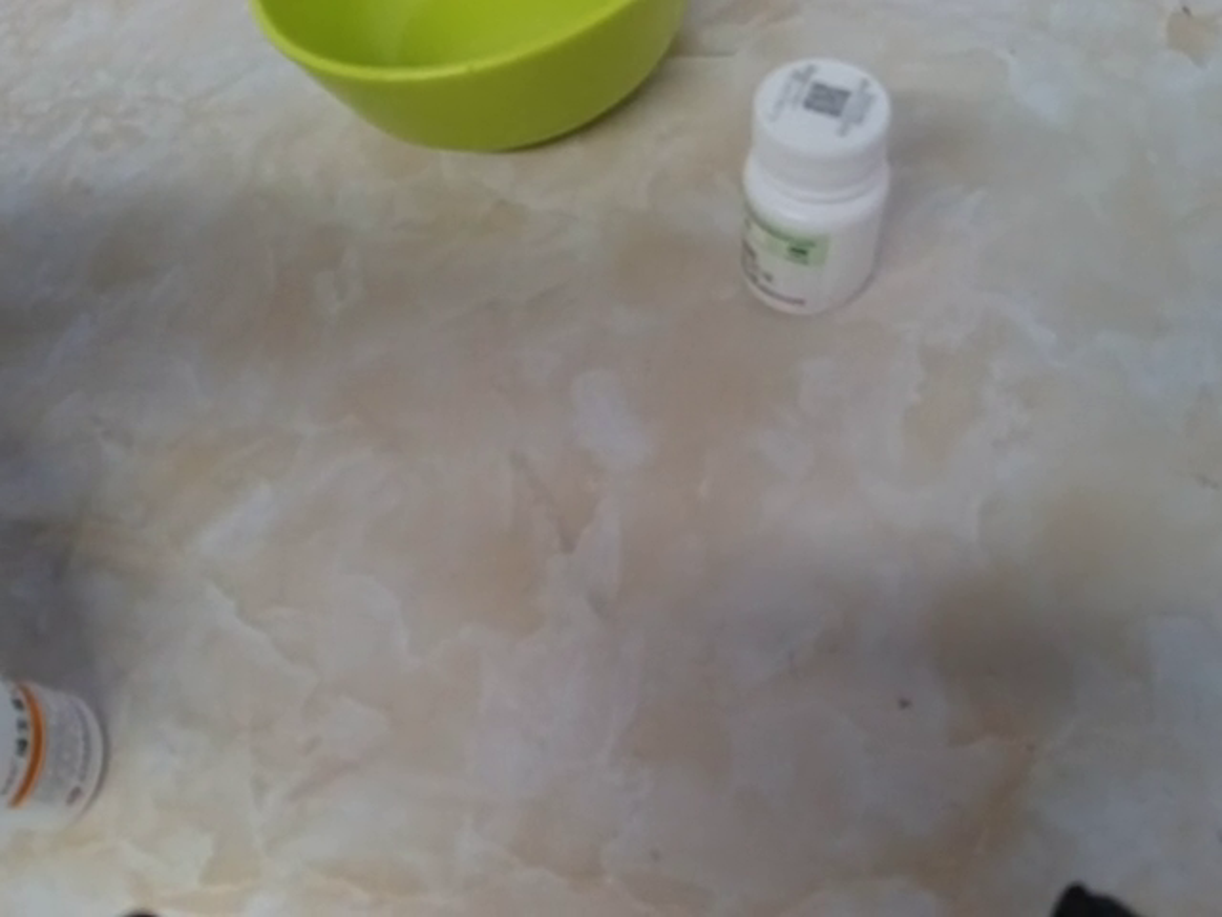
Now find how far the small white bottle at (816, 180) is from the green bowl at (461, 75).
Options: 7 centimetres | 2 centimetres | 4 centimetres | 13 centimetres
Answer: 7 centimetres
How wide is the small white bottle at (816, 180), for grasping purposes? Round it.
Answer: 3 centimetres
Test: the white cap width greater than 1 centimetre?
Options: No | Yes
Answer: Yes
